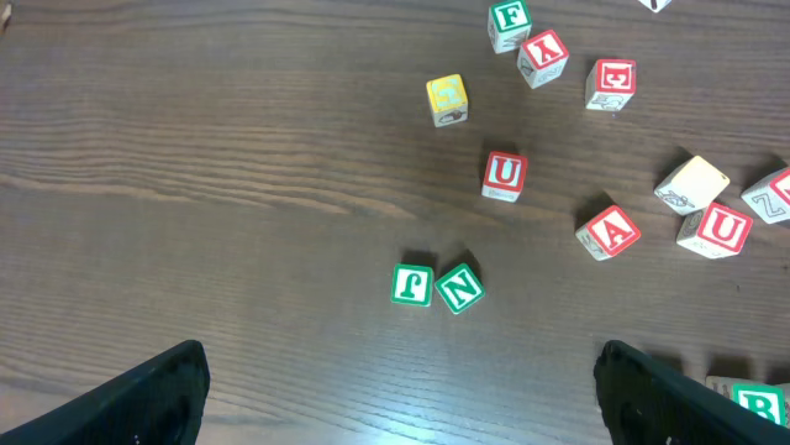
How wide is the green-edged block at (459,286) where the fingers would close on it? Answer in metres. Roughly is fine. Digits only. 0.03
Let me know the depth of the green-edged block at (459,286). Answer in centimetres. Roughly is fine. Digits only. 31
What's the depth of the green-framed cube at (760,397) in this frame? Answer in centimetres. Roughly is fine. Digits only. 27
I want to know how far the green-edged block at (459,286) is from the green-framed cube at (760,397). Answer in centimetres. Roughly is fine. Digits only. 21
